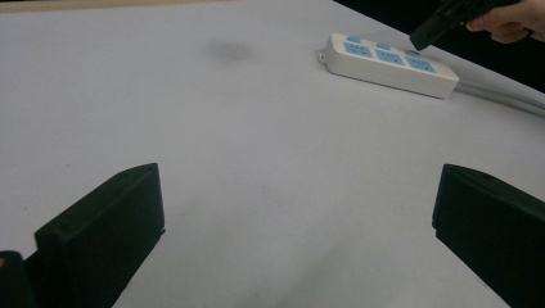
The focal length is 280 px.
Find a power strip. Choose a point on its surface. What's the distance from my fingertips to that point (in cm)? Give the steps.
Where the fingertips would meet: pixel (296, 172), depth: about 11.4 cm
Power strip: pixel (360, 59), depth: about 33.6 cm
Forward = object depth - fingertip depth = 33.6 - 11.4 = 22.2 cm
Right of the fingertips: about 9.6 cm
Down from the fingertips: about -12.2 cm
Total distance = sqrt(forward^2 + right^2 + down^2) = sqrt(22.2^2 + 9.6^2 + (-12.2)^2) = 27.1 cm
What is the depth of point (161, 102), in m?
0.245
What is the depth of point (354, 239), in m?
0.182
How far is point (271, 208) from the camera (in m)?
0.187
